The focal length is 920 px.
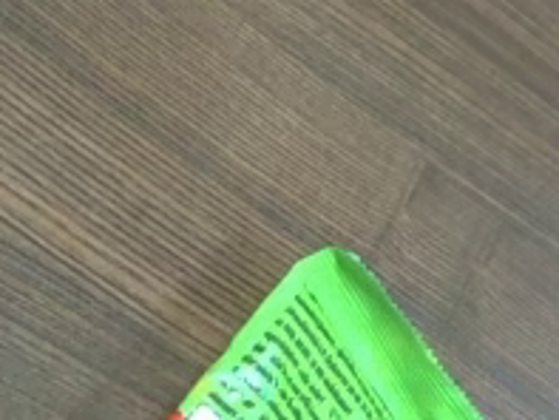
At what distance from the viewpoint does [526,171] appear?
0.350m

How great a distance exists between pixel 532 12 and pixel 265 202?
0.134 metres

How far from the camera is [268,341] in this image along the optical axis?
0.273m

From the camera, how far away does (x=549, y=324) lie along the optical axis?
0.347 meters

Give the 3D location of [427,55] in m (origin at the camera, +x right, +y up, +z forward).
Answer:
(0.050, 0.054, 0.334)

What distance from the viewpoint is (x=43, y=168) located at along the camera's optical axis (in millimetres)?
264

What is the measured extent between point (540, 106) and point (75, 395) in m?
0.200

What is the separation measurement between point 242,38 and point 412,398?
123 mm

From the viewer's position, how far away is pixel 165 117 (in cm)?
28.5

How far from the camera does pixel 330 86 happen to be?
1.032 feet

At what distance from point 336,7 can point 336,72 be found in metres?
0.023

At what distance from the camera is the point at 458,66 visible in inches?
13.40

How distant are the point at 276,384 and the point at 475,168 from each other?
116 millimetres

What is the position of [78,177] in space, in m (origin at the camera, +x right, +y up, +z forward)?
(-0.060, 0.010, 0.269)

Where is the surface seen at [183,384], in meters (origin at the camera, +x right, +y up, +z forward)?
(-0.030, -0.052, 0.279)

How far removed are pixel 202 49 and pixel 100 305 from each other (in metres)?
0.087

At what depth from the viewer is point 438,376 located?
29.4 cm

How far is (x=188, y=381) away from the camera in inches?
11.03
